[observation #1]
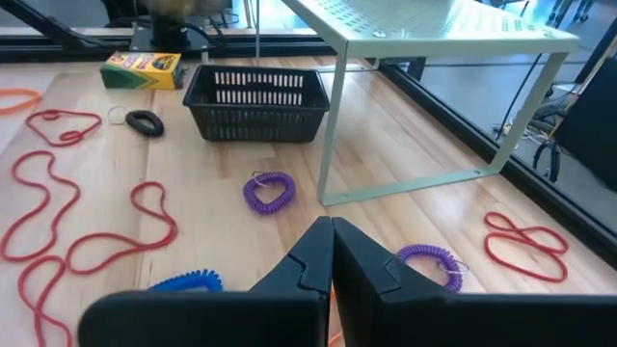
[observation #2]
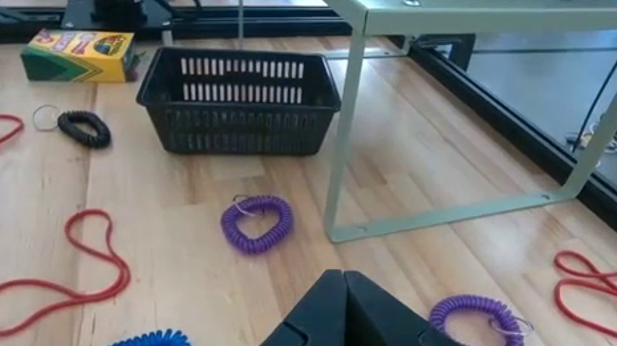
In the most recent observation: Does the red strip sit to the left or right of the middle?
Right
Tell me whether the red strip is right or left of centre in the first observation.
Right
